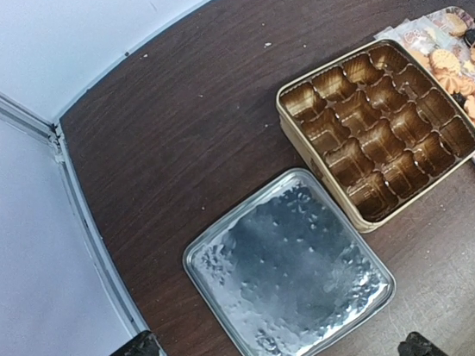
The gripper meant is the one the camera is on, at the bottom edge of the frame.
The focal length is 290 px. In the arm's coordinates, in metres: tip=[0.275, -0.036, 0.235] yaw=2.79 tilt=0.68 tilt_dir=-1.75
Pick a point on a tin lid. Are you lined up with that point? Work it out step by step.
Tin lid: at (284, 271)
Where the gripper would land if lowered straight down: (307, 299)
Gap right in the picture ≈ -0.025 m
Gap up in the picture ≈ 0.031 m
Picture right, in the arm's axes = (cos(yaw), sin(yaw)) = (cos(2.79), sin(2.79)) = (-0.939, 0.344)
Picture up, in the arm's axes = (-sin(yaw), cos(yaw)) = (-0.344, -0.939)
Move = gap right × picture right + gap up × picture up = -0.025 × (-0.939, 0.344) + 0.031 × (-0.344, -0.939) = (0.013, -0.038) m
New position = tip + move = (0.275, -0.036) + (0.013, -0.038) = (0.288, -0.074) m
Length of the move = √(0.013² + (-0.038)²) = 0.040 m
Lined up (within 0.02 m)? 0.040 ≥ 0.02, so no
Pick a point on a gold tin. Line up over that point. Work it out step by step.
Gold tin: at (369, 120)
Where the gripper would land if lowered straight down: (307, 299)
Gap right in the picture ≈ 0.078 m
Gap up in the picture ≈ 0.200 m
Picture right, in the arm's axes = (cos(yaw), sin(yaw)) = (cos(2.79), sin(2.79)) = (-0.939, 0.344)
Picture up, in the arm's axes = (-sin(yaw), cos(yaw)) = (-0.344, -0.939)
Move = gap right × picture right + gap up × picture up = 0.078 × (-0.939, 0.344) + 0.200 × (-0.344, -0.939) = (-0.142, -0.161) m
New position = tip + move = (0.275, -0.036) + (-0.142, -0.161) = (0.133, -0.197) m
Length of the move = √((-0.142)² + (-0.161)²) = 0.215 m
Lined up before the move (within 0.02 m)? 0.215 ≥ 0.02, so no
